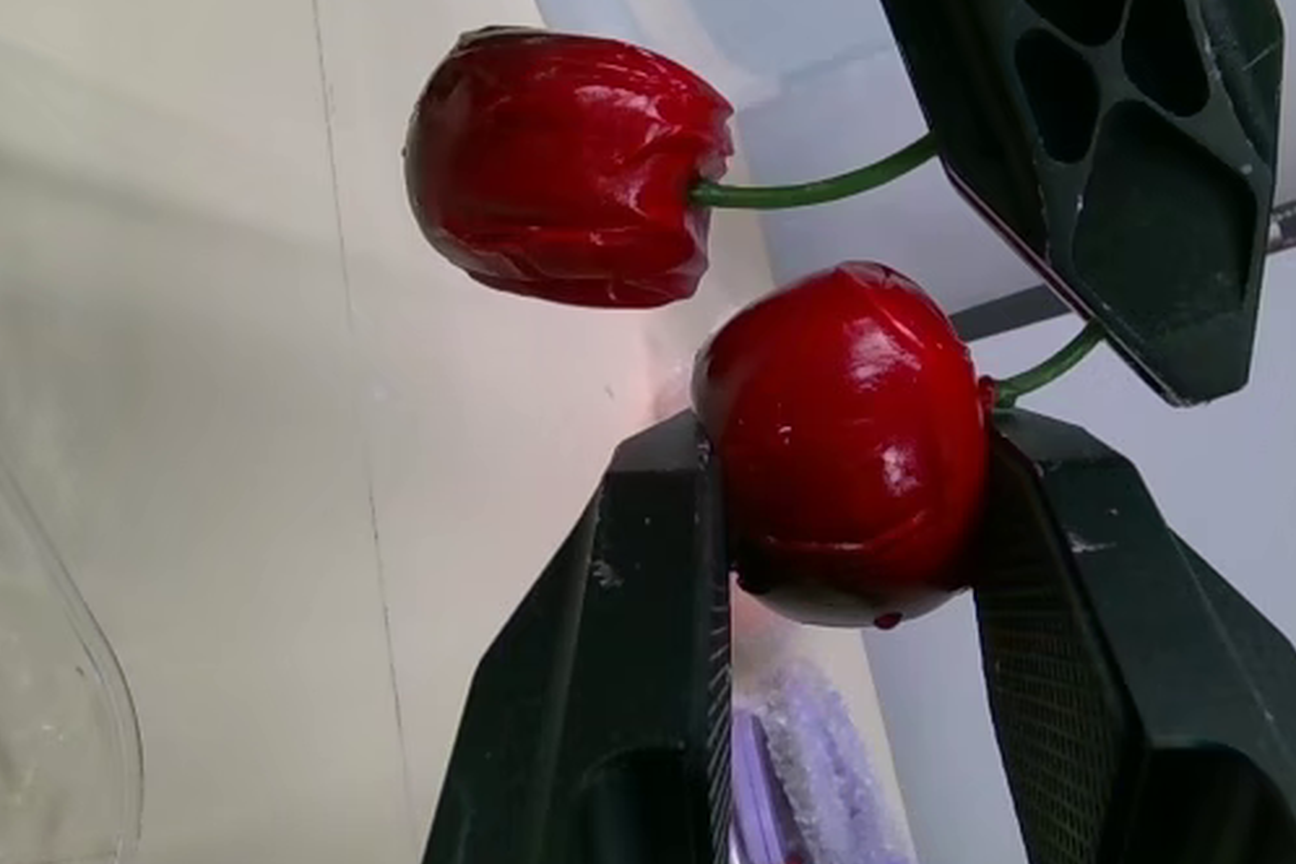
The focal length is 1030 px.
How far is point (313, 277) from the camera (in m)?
0.306
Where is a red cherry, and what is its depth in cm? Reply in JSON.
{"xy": [839, 404], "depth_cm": 8.1}
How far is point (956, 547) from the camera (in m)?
0.084
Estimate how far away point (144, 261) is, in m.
0.254
